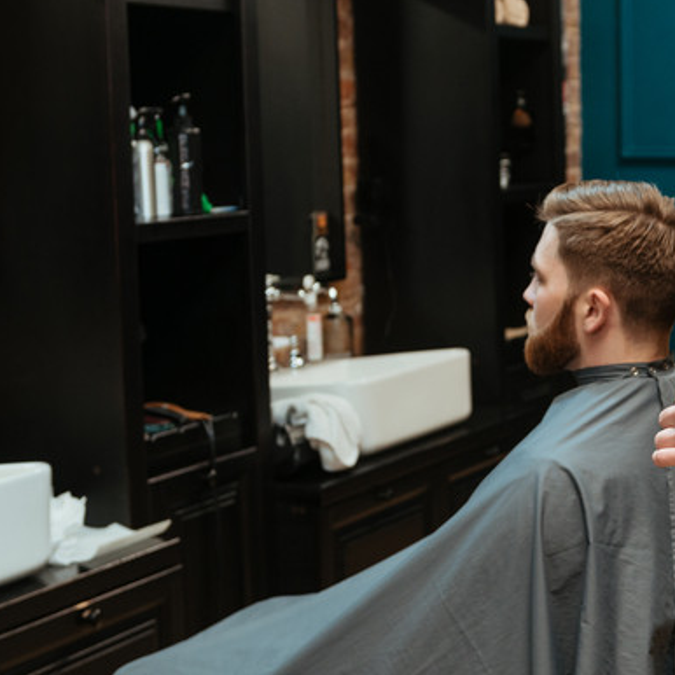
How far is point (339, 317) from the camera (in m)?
4.418
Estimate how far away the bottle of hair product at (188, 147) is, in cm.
338.1
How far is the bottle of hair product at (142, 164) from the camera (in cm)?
320.9
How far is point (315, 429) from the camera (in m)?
3.656
